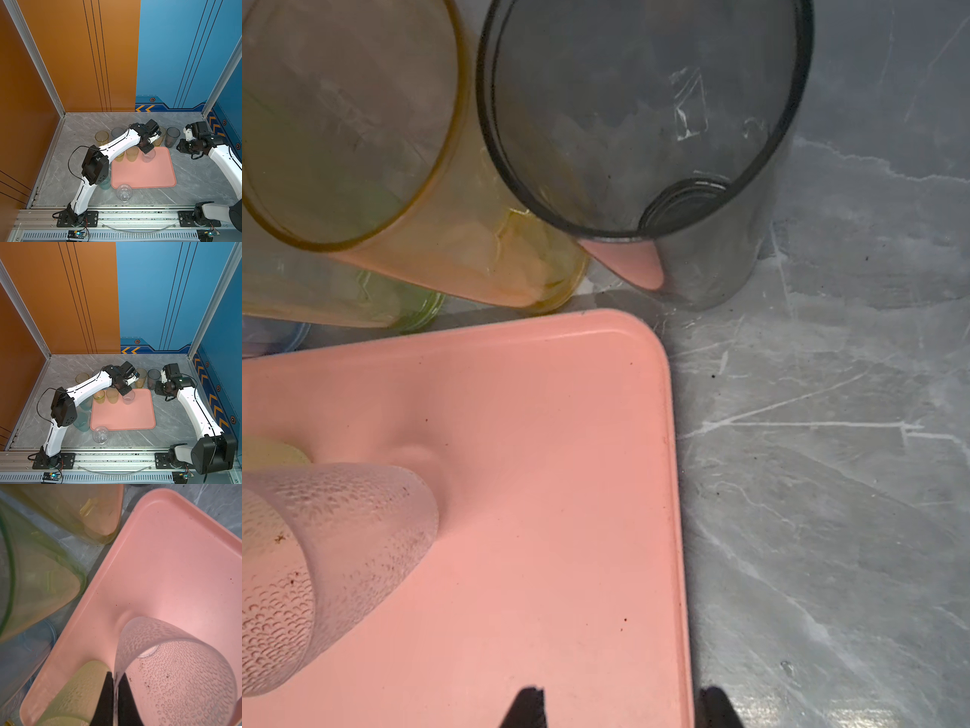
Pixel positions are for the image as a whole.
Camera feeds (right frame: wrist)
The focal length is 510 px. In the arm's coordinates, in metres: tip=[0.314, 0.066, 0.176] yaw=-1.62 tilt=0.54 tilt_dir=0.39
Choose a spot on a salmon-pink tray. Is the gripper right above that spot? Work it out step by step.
Salmon-pink tray: at (510, 457)
Going straight down, the gripper lands at: (713, 545)
Error right in the picture ≈ -0.110 m
Error up in the picture ≈ 0.041 m
Picture right, in the arm's axes = (cos(yaw), sin(yaw)) = (cos(-1.62), sin(-1.62)) = (-0.049, -0.999)
Picture up, in the arm's axes = (-sin(yaw), cos(yaw)) = (0.999, -0.049)
Move = error right × picture right + error up × picture up = -0.110 × (-0.049, -0.999) + 0.041 × (0.999, -0.049) = (0.046, 0.108) m
New position = tip + move = (0.314, 0.066) + (0.046, 0.108) = (0.360, 0.174) m
Length of the move = √(0.046² + 0.108²) = 0.117 m
Lined up (within 0.02 m)? 0.117 ≥ 0.02, so no
